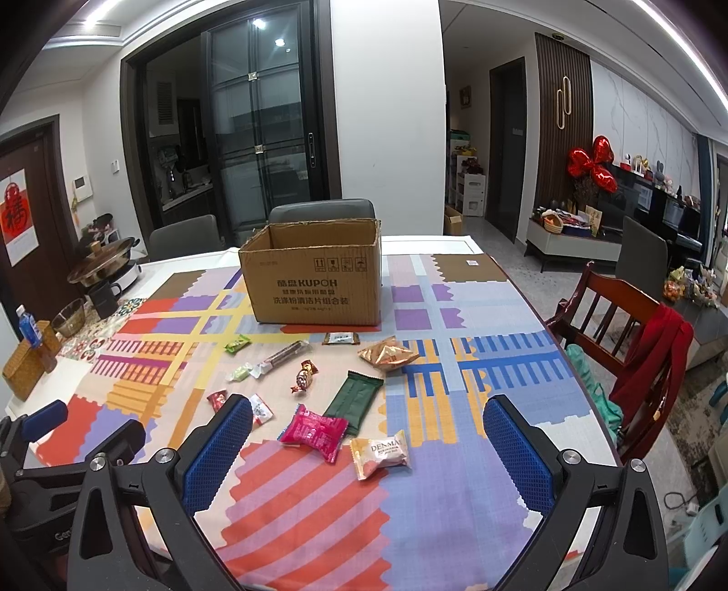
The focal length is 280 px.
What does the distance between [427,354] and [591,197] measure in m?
2.815

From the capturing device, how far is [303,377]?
0.383m

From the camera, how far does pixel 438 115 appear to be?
123.2 centimetres

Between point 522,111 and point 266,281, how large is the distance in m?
3.209

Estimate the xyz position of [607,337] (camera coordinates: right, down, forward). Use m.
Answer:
(1.644, 0.169, 1.407)

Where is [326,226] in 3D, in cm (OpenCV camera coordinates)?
(-8.5, -17.4, 54.2)

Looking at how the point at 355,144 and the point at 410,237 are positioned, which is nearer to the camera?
the point at 410,237

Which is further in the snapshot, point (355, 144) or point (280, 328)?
point (355, 144)

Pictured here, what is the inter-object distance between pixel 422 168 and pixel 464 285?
1117mm

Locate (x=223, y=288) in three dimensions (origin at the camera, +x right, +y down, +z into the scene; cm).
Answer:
(-37.5, -6.3, 65.5)

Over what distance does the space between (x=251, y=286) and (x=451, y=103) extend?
482.2 centimetres

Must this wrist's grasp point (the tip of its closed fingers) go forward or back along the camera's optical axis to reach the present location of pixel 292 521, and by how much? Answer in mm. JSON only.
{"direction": "forward", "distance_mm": 102}

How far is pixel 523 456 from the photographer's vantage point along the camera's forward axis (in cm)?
7.3

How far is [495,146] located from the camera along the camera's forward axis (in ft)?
9.374

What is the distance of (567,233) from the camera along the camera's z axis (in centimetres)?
194.2

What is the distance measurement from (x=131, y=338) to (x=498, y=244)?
121.48 inches

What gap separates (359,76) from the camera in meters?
1.103

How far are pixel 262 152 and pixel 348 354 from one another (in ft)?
5.197

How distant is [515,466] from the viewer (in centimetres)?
7.7

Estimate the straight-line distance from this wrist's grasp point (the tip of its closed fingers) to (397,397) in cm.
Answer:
25.7

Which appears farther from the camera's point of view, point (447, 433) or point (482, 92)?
point (482, 92)

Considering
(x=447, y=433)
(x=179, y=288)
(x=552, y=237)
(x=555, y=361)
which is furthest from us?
(x=552, y=237)

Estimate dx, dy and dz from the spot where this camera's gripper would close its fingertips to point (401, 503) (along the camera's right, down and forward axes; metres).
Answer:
(0.034, 0.167, 0.120)

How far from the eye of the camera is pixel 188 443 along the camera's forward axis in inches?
2.75

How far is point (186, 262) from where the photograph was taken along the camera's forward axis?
0.852m

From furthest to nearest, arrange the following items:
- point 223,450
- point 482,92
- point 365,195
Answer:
point 482,92 → point 365,195 → point 223,450

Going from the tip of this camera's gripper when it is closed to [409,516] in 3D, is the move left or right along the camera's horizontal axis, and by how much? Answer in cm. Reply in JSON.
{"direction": "right", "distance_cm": 4.2}
